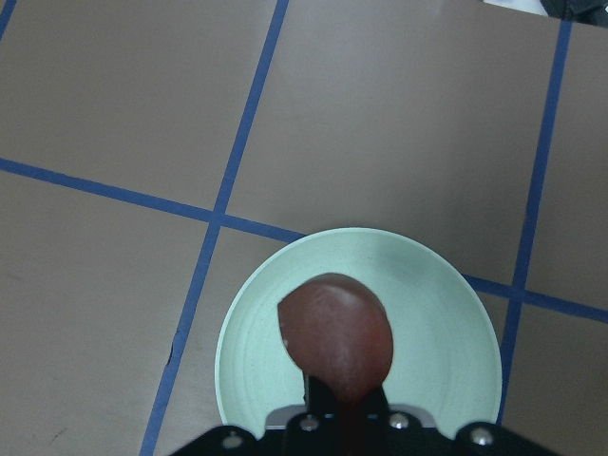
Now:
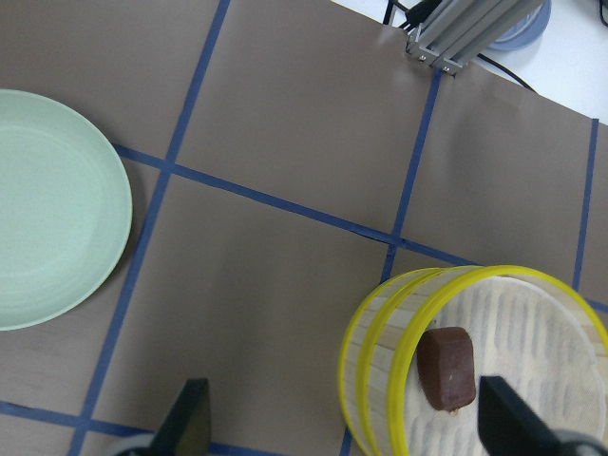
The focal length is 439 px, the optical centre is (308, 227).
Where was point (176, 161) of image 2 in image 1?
[525, 287]
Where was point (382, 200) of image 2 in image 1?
out of view
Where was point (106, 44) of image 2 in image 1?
[426, 150]
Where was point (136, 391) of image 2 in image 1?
out of view
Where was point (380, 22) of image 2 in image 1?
out of view
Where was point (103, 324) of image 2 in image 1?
out of view
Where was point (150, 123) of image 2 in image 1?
[488, 240]
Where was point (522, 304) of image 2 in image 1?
out of view
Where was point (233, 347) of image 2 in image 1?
out of view
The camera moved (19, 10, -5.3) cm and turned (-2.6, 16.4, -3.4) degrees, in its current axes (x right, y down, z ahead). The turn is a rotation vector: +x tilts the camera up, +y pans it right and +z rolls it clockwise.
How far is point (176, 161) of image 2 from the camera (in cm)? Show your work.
Match in image 1: (525, 287)
Lens distortion: small
Corrected for the turn = (525, 287) rotated by (2.6, -16.4, 3.4) degrees = (381, 270)
Shift in x = 381 - 176 = 205 px
Pixels from centre = 381 - 308 = 73 px
Depth = (focal length · move right - pixels from centre · move ahead) / shift = (439 · 19 - 73 · (-5.3)) / 205 = (8341 - (-386.9)) / 205 = 8727.9 / 205 = 42.6 cm
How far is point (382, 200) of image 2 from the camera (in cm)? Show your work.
Match in image 1: out of view, so can't triangulate
Depth ≈ 47.7 cm
